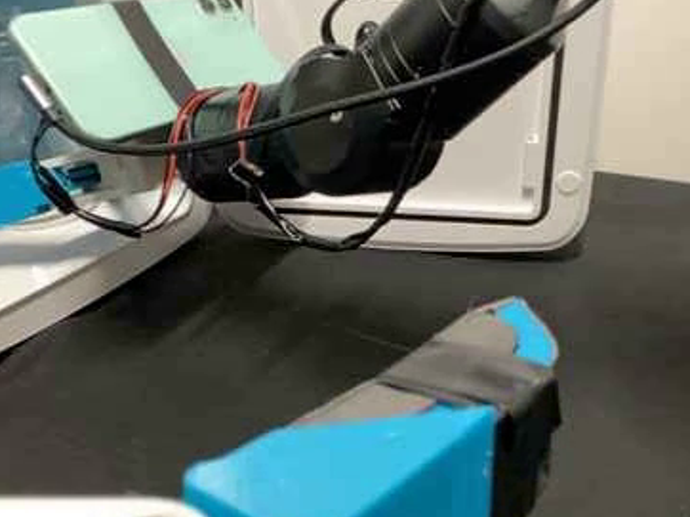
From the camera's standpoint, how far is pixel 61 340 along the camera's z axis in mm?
504

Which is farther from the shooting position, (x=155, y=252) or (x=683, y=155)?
(x=683, y=155)

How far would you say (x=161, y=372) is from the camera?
47.1cm

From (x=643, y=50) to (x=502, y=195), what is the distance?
0.786ft

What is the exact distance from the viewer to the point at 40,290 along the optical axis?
507 mm

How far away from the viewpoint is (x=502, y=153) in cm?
56.4

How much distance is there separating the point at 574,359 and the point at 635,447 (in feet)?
0.26

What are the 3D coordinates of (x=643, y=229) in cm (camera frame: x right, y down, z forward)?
(22.8, -2.2, 64.0)

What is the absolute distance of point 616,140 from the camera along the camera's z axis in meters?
0.74

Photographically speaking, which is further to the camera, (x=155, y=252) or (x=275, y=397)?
(x=155, y=252)

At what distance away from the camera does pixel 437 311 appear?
529 mm

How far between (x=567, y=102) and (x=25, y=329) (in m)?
0.35

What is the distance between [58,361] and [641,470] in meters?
0.31

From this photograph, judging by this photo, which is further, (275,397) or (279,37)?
(279,37)

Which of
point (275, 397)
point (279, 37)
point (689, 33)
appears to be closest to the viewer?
point (275, 397)

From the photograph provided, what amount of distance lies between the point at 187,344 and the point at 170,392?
0.05 meters

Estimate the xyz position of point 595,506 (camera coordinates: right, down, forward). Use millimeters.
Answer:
(109, 107, 369)

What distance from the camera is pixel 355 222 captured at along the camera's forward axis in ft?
1.99

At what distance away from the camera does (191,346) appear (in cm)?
49.6

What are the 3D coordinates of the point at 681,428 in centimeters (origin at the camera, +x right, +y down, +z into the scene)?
(16.6, 8.4, 41.8)

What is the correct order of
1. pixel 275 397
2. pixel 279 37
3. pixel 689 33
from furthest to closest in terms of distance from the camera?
pixel 689 33
pixel 279 37
pixel 275 397

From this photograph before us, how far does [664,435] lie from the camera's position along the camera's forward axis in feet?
1.35

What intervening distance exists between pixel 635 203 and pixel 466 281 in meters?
0.21
